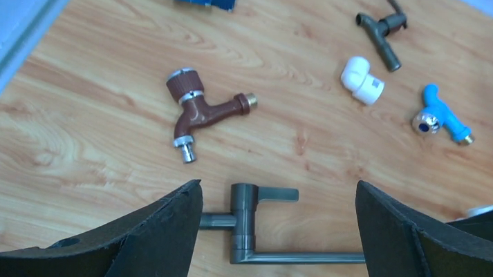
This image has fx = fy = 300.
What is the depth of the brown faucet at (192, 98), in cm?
32.8
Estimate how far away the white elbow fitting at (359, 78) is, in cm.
42.4
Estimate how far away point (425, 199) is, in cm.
42.3
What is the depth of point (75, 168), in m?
0.305
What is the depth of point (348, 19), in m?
0.482
